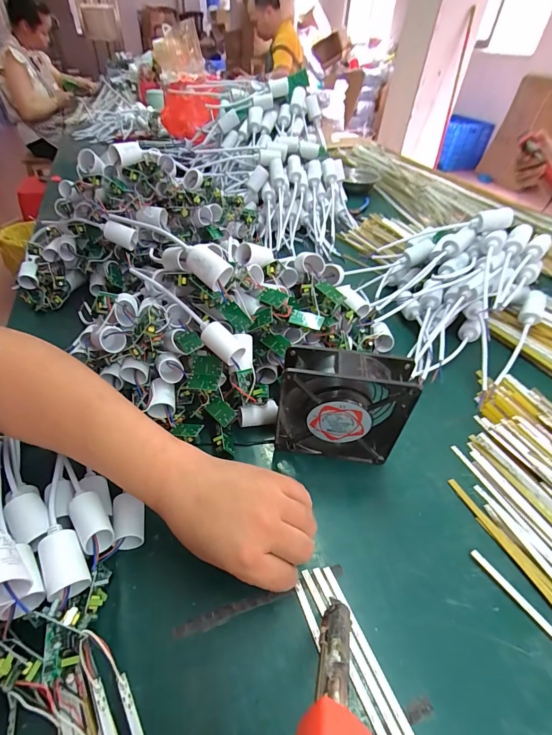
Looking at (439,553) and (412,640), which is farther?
(439,553)

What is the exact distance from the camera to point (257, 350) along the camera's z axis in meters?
0.425

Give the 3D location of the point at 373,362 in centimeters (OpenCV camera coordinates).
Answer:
(8.6, -0.2, 33.2)

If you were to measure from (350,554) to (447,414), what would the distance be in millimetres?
227

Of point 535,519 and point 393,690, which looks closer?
point 393,690

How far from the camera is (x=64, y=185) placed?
565 millimetres

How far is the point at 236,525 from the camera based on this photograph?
23.9 centimetres

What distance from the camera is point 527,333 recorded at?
0.541m

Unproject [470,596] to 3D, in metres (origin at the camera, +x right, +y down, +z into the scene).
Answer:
(0.160, 0.193, 0.292)

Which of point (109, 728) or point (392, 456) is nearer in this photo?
point (109, 728)

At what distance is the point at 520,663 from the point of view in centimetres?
26.1

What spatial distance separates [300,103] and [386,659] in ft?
3.306

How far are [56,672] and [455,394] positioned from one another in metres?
0.492

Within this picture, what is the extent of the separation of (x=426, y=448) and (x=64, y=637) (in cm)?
37.9

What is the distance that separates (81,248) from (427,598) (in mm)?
661

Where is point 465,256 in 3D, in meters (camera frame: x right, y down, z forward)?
(0.282, -0.163, 0.579)

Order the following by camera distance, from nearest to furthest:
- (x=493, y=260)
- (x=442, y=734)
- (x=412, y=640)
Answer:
1. (x=442, y=734)
2. (x=412, y=640)
3. (x=493, y=260)

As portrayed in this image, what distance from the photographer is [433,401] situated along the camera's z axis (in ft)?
1.514

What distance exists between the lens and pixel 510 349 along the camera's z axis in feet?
1.758

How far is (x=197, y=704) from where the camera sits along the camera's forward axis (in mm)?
218

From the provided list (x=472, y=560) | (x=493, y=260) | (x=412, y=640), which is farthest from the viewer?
(x=493, y=260)

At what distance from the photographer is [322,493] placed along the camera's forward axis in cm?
34.8

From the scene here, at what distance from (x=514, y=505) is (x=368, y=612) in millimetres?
192
